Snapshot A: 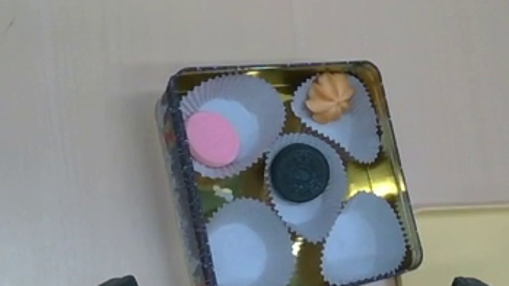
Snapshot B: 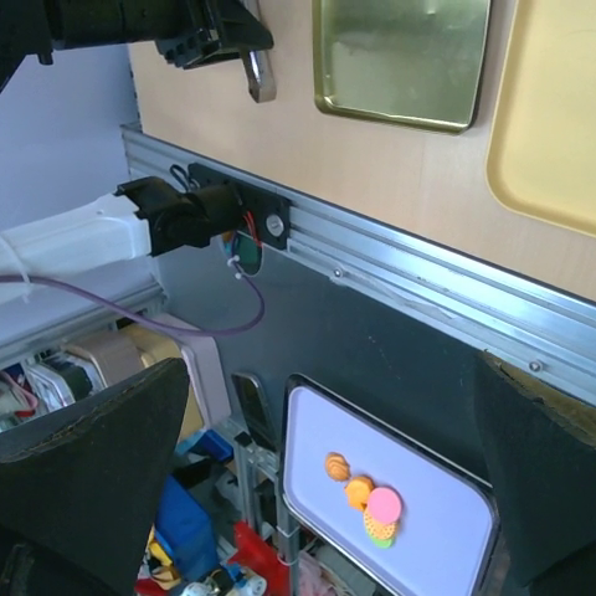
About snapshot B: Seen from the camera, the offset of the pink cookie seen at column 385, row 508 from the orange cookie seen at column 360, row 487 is 0.030 m right, 0.017 m down and 0.025 m back.
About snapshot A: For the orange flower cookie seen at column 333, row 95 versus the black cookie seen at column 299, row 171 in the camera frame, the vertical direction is up.
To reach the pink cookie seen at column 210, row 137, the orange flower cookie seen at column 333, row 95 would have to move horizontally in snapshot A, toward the left.
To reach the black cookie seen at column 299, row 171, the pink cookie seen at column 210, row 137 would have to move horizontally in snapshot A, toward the right.
